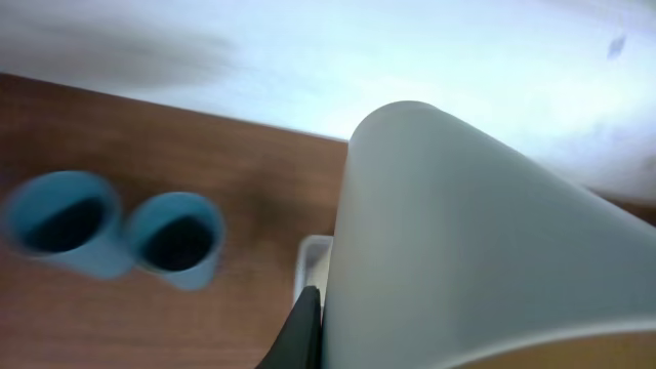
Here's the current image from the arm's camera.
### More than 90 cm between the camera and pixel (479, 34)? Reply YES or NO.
NO

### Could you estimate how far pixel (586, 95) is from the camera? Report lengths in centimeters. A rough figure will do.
Pixel (586, 95) sits about 54 cm away.

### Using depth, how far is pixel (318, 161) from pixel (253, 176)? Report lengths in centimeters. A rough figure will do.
About 13 cm, straight-line.

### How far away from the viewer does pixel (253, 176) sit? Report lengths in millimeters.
I'd say 590 mm.

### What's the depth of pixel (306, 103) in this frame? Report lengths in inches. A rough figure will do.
About 23 in from the camera.

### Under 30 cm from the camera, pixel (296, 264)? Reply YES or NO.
NO

